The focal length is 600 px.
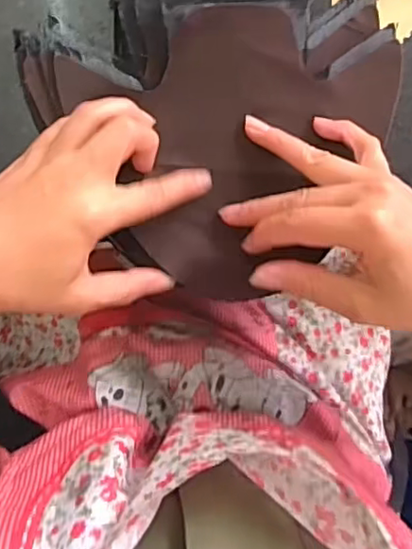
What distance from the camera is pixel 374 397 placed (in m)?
0.493

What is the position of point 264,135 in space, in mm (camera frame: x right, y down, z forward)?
(34, -84, 350)

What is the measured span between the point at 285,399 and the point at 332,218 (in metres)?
0.158

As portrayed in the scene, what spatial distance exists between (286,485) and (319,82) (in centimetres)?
21.6

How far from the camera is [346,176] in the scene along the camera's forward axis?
1.096 ft

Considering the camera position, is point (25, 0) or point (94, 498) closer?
point (94, 498)

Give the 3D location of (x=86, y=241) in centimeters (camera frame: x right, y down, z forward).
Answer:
(-6.3, -1.9, 31.6)

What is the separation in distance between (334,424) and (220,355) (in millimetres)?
87

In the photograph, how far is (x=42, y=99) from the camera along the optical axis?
1.118ft

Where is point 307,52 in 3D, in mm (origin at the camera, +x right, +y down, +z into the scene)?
(63, -137, 351)

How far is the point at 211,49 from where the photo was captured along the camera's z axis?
0.333 m

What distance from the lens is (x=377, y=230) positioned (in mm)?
300

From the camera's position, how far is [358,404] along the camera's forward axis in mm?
483

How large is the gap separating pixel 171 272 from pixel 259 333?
0.376 feet

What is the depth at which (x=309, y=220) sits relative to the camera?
31.9 cm

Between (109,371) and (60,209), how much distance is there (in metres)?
0.137

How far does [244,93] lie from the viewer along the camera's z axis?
1.137 feet

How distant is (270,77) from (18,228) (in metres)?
0.170

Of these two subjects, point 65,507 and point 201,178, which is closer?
point 65,507

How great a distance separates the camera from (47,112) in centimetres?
34.2
